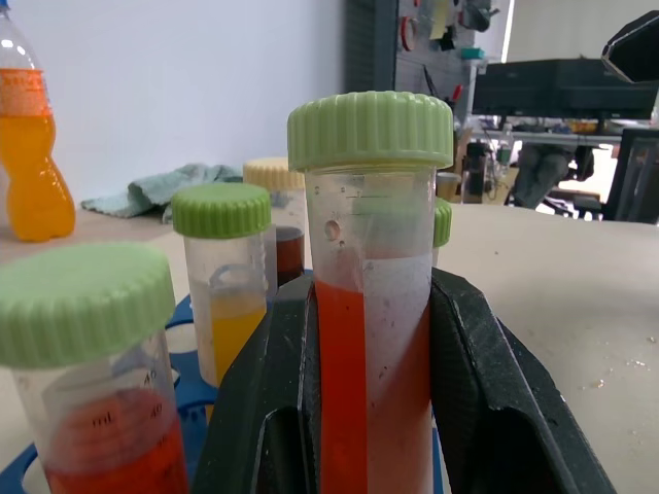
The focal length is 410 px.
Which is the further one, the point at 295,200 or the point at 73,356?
the point at 295,200

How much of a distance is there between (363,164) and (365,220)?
0.010 m

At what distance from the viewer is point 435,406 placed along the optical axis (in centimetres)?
8.0

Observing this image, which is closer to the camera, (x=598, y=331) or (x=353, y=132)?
(x=353, y=132)

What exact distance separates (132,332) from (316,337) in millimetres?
35

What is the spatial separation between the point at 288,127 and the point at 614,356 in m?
0.274

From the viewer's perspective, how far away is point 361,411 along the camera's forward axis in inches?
3.19

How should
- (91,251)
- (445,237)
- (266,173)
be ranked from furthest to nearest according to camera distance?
(266,173) > (445,237) > (91,251)

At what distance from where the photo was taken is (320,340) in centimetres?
8.3

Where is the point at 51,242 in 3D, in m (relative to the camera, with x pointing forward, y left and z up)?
(0.443, 0.309, 0.008)

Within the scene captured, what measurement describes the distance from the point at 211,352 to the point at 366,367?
0.304 feet

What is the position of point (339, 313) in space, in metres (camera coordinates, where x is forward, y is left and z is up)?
(0.080, -0.002, -0.013)

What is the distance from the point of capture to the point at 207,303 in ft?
0.482

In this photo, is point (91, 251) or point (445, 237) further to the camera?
point (445, 237)

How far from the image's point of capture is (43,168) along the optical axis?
0.435 meters

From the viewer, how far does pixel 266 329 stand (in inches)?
2.86

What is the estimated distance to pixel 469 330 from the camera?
0.069 metres

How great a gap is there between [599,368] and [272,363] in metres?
0.256

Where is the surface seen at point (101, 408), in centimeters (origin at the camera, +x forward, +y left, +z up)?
(8.2, 4.7, -3.2)

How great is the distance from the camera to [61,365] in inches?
2.83

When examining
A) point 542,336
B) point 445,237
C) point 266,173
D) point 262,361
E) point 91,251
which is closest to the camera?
point 262,361

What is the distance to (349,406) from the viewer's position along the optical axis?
0.082 m

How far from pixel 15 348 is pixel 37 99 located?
0.452 m
